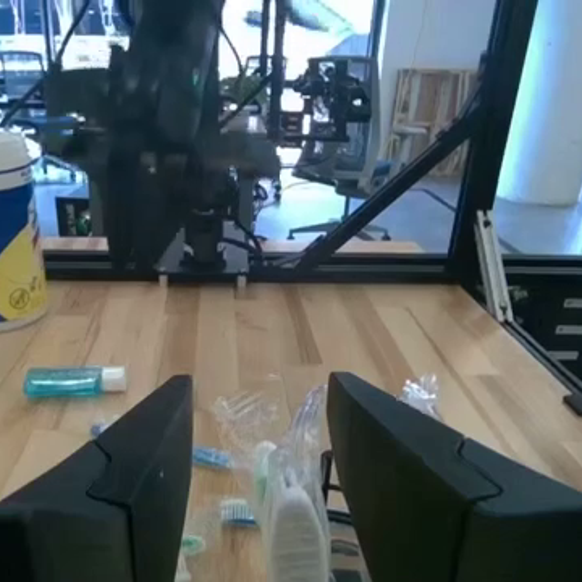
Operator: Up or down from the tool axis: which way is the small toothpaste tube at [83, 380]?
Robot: down
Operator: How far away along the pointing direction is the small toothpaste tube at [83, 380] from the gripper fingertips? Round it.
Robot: 0.33m
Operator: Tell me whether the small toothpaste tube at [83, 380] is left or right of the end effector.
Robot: left
